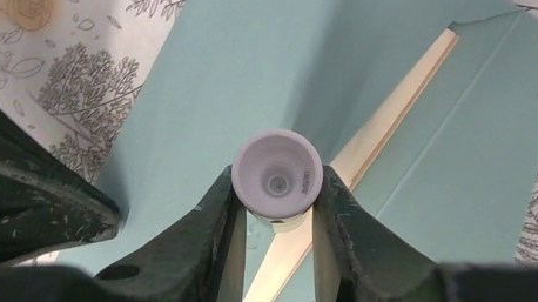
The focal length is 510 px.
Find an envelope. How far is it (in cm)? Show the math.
Pixel: (323, 2)
Endpoints: (157, 60), (517, 239)
Span in pixels = √((517 − 157)² + (239 − 60)²) = 402 px
Real span ≈ 15.4 cm
Distance from the camera = focal length × real span ÷ span in pixels = 510 × 15.4 ÷ 402 = 19.5 cm
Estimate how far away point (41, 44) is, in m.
0.234
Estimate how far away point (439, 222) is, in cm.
18.2
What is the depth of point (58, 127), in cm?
23.6
